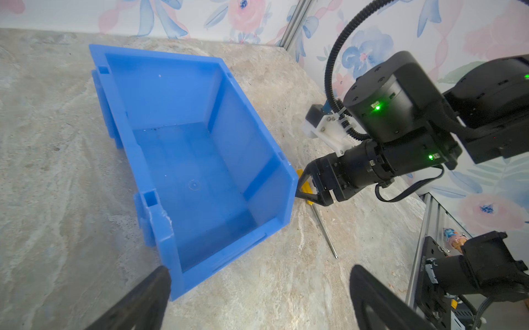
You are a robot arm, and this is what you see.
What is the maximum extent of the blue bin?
24.3 cm
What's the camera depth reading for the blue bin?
29.5 cm
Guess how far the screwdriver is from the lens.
33.0 cm
